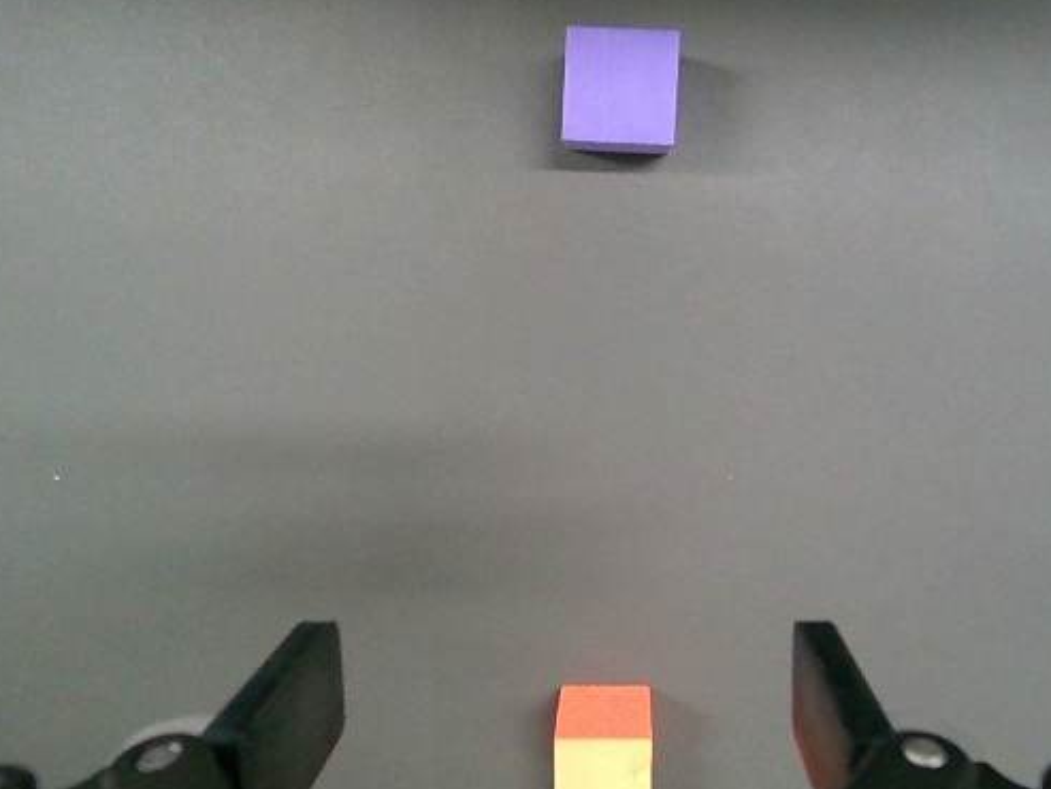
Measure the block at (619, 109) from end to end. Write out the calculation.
Physical size ≈ 6.5 cm
Endpoints: (618, 153), (623, 29)
Size in the image = sqrt((623 - 618)^2 + (153 - 29)^2) = 124 px
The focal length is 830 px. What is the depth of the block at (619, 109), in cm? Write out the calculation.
Depth = focal length * physical size / size in the image = 830 * 6.5 / 124 = 43.5 cm
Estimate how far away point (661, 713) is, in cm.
56.4
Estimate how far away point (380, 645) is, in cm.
56.0
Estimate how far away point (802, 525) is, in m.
0.540
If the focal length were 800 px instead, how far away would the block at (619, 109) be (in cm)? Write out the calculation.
Depth = focal length * physical size / size in the image = 800 * 6.5 / 124 = 41.9 cm
